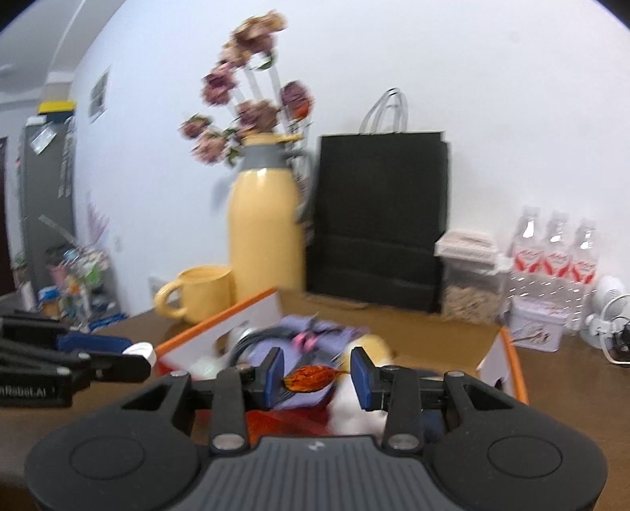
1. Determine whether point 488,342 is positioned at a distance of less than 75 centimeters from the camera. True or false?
true
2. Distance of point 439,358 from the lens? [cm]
34.7 centimeters
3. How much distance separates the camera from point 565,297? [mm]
394 millimeters
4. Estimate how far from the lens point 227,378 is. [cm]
8.6 centimeters
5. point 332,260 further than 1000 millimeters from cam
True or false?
false
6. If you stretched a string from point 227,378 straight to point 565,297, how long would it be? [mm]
574 millimeters
